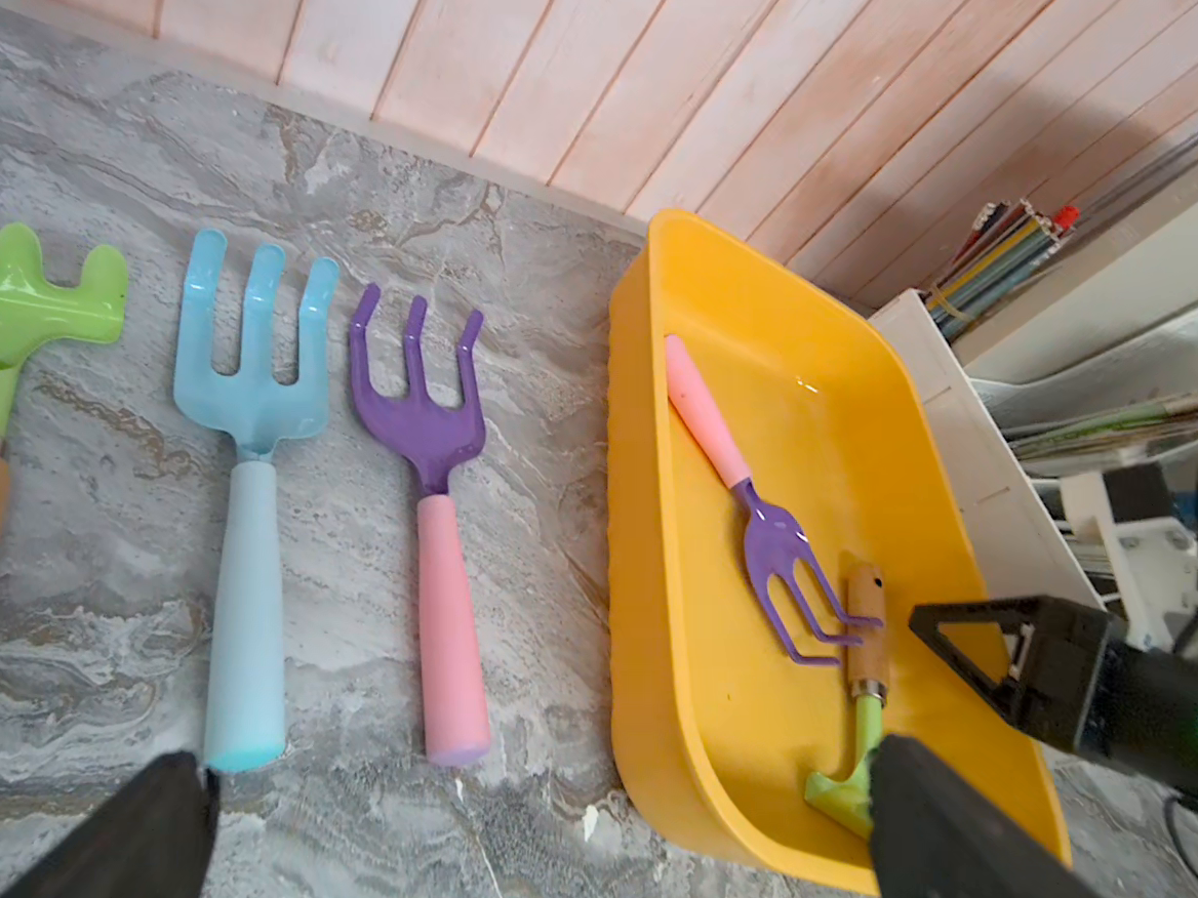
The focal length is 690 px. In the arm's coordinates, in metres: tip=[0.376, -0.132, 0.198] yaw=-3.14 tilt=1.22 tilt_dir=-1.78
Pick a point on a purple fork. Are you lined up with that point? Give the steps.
Purple fork: pixel (427, 433)
Spot straight below the gripper: (246, 894)
Error right in the picture: about 0.039 m
Error up in the picture: about 0.175 m
Picture right, in the arm's axes = (cos(yaw), sin(yaw)) = (cos(-3.14), sin(-3.14)) = (-1.000, -0.002)
Picture up, in the arm's axes = (-sin(yaw), cos(yaw)) = (0.002, -1.000)
Move = error right * picture right + error up * picture up = 0.039 * (-1.000, -0.002) + 0.175 * (0.002, -1.000) = (-0.039, -0.175) m
Target = tip + move = (0.376, -0.132) + (-0.039, -0.175) = (0.337, -0.307) m
Distance to move = sqrt((-0.039)^2 + (-0.175)^2) = 0.179 m
Lined up (within 0.02 m)? 0.179 >= 0.02, so no
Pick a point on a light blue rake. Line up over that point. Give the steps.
Light blue rake: pixel (263, 411)
Spot straight below the gripper: (246, 894)
Error right in the picture: about -0.037 m (measured in the arm's xy plane; from this camera angle, the point appears right of the landing spot)
Error up in the picture: about 0.159 m
Picture right, in the arm's axes = (cos(yaw), sin(yaw)) = (cos(-3.14), sin(-3.14)) = (-1.000, -0.002)
Picture up, in the arm's axes = (-sin(yaw), cos(yaw)) = (0.002, -1.000)
Move = error right * picture right + error up * picture up = -0.037 * (-1.000, -0.002) + 0.159 * (0.002, -1.000) = (0.037, -0.159) m
Target = tip + move = (0.376, -0.132) + (0.037, -0.159) = (0.413, -0.291) m
Distance to move = sqrt(0.037^2 + (-0.159)^2) = 0.163 m
Lined up before the move (within 0.02 m)? 0.163 >= 0.02, so no
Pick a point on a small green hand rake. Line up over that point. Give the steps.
Small green hand rake: pixel (10, 309)
Spot straight below the gripper: (246, 894)
Error right in the picture: about -0.134 m
Error up in the picture: about 0.165 m
Picture right, in the arm's axes = (cos(yaw), sin(yaw)) = (cos(-3.14), sin(-3.14)) = (-1.000, -0.002)
Picture up, in the arm's axes = (-sin(yaw), cos(yaw)) = (0.002, -1.000)
Move = error right * picture right + error up * picture up = -0.134 * (-1.000, -0.002) + 0.165 * (0.002, -1.000) = (0.134, -0.165) m
Target = tip + move = (0.376, -0.132) + (0.134, -0.165) = (0.510, -0.297) m
Distance to move = sqrt(0.134^2 + (-0.165)^2) = 0.213 m
Lined up before the move (within 0.02 m)? 0.213 >= 0.02, so no
